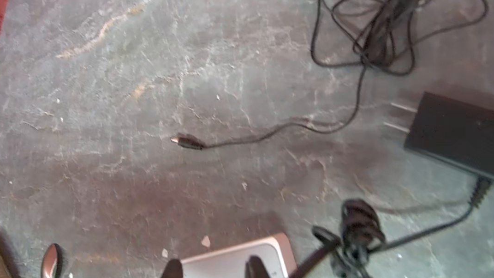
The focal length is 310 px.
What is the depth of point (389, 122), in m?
0.217
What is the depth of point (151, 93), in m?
0.345
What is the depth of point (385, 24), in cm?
22.3
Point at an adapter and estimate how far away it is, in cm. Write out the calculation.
Position in the image: (468, 135)
Opposite edges: (454, 165), (476, 106)
Size in pixels = √((476 − 454)² + (165 − 106)²) = 63 px
Actual size ≈ 3.3 cm
Depth = focal length × actual size / size in pixels = 310 × 3.3 / 63 = 16.2 cm
